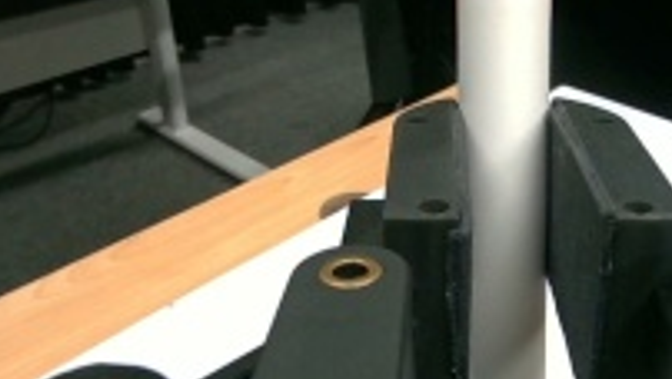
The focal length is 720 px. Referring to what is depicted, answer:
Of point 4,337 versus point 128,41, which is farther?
point 128,41

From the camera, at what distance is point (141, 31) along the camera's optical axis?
1.856m

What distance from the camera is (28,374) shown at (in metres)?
0.397

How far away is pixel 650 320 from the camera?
0.255ft

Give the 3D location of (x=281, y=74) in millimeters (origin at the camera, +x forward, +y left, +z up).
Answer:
(2344, 162, 362)

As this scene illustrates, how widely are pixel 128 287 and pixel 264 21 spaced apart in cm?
230.6

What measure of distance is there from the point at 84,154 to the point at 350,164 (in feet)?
5.037

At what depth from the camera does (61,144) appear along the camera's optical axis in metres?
2.013

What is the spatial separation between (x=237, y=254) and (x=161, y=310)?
7.9 centimetres

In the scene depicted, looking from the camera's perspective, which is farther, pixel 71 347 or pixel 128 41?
pixel 128 41

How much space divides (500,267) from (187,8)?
8.040ft

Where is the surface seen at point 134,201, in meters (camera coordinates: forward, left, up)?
(1.750, 0.450, -0.027)

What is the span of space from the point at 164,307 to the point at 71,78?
1996 mm

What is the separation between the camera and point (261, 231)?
494mm

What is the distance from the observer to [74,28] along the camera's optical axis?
1.750 meters

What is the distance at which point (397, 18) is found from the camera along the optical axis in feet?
5.109

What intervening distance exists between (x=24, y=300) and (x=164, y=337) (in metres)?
0.109

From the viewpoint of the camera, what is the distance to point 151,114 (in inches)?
81.12

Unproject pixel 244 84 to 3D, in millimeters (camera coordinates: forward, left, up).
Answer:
(2287, 267, 320)

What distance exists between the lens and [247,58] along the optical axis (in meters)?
2.470
